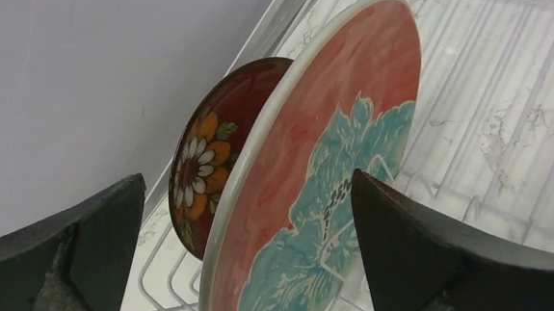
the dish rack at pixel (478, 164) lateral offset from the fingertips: 186 mm right
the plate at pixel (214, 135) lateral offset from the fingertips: 23 mm left
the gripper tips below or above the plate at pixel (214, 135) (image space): below
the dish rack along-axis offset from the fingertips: 95 mm
